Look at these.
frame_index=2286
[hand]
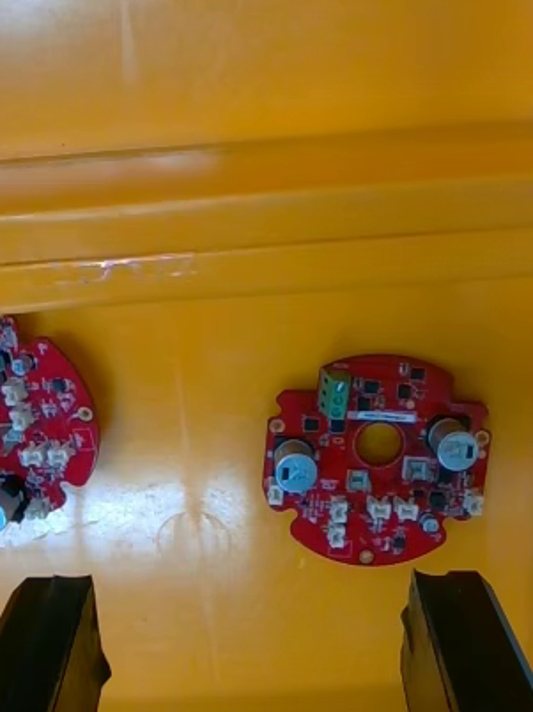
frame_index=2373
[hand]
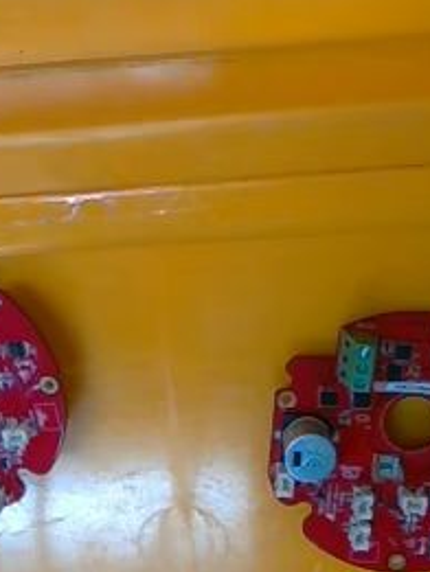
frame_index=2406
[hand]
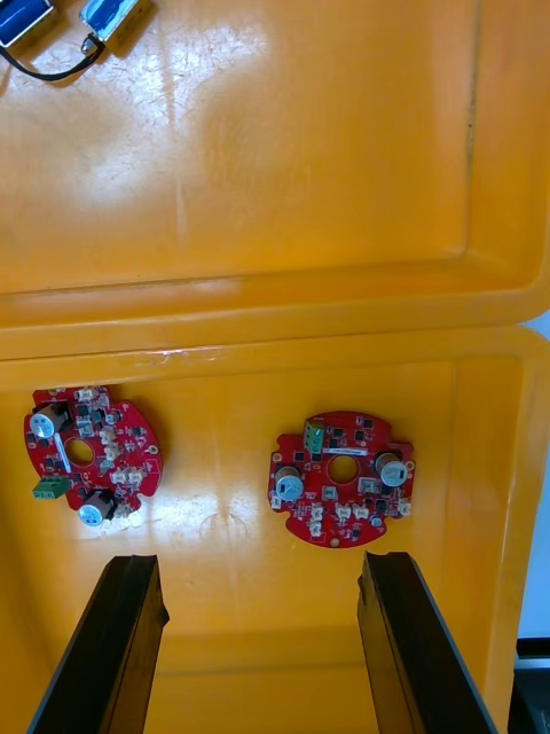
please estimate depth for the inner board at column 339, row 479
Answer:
28.6 cm
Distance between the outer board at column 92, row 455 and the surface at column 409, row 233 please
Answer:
23.0 cm
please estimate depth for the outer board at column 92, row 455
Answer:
28.2 cm
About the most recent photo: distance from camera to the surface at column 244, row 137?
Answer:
22.8 cm
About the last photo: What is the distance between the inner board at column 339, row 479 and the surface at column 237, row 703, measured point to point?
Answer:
20.2 cm
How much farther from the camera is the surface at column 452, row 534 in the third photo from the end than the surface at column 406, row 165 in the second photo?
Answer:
12.6 cm
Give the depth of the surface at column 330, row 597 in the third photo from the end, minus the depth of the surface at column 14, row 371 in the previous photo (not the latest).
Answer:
5.8 cm
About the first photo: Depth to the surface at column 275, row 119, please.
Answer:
23.9 cm
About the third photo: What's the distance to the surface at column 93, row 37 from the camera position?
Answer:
20.6 cm
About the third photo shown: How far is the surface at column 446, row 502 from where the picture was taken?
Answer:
29.7 cm
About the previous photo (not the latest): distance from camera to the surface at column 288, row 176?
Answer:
19.4 cm
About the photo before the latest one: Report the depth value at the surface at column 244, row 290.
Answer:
27.6 cm
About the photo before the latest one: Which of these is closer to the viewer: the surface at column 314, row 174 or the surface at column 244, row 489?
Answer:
the surface at column 314, row 174
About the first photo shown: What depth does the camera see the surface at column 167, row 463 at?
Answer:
30.1 cm
